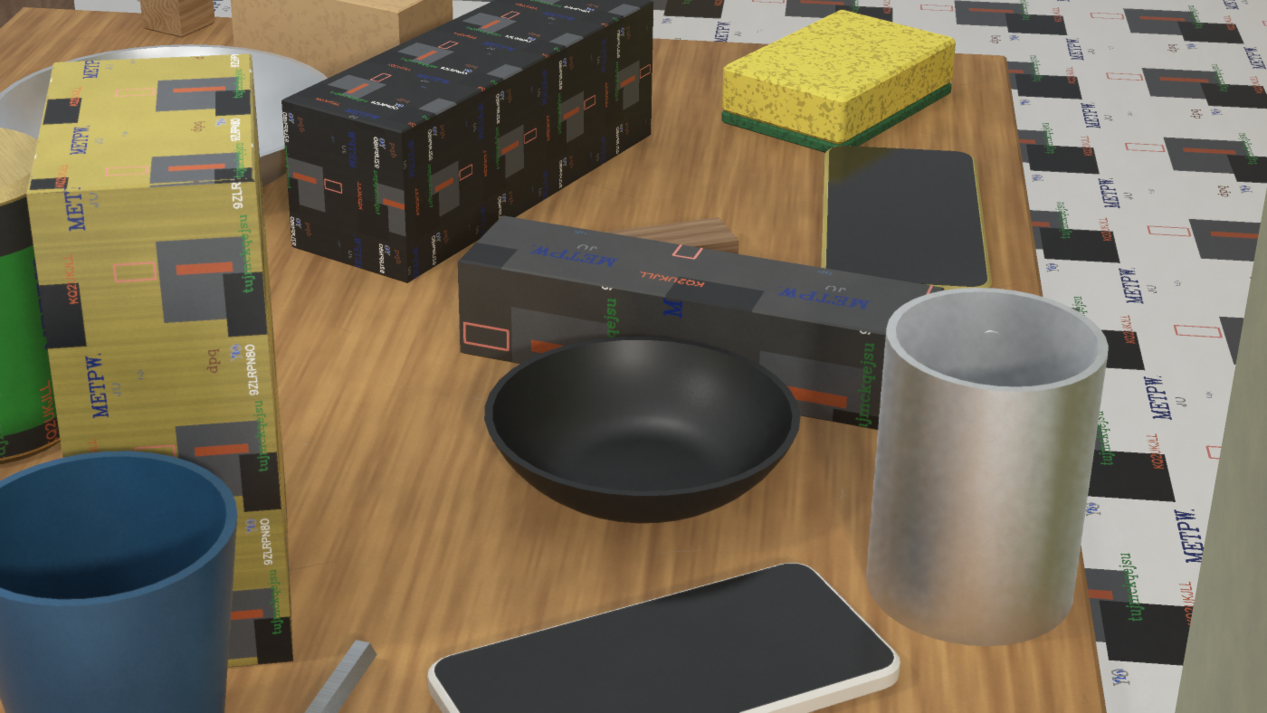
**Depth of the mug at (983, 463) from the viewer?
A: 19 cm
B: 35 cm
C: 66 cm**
C

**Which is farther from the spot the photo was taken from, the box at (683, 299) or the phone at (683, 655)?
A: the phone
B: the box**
B

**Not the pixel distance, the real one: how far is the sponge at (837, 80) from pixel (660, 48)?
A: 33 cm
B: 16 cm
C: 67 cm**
B

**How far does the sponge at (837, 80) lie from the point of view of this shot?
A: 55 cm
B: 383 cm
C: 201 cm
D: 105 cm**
D

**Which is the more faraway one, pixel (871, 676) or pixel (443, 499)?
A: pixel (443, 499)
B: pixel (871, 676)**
A

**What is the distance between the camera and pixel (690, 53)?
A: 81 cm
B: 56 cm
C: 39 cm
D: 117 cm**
D

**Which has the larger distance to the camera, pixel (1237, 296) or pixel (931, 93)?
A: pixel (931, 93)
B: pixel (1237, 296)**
B

